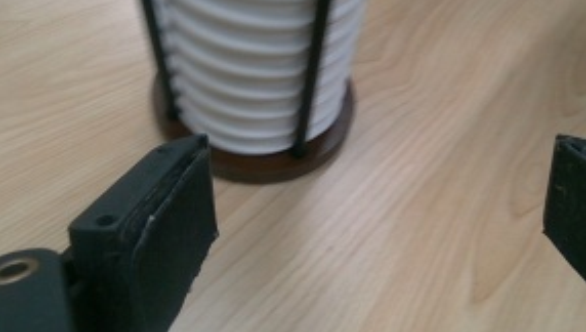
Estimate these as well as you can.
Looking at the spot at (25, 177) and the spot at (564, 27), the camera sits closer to the spot at (25, 177).
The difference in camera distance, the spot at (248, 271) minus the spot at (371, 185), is -3 cm.
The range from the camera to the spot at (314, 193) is 22 cm.
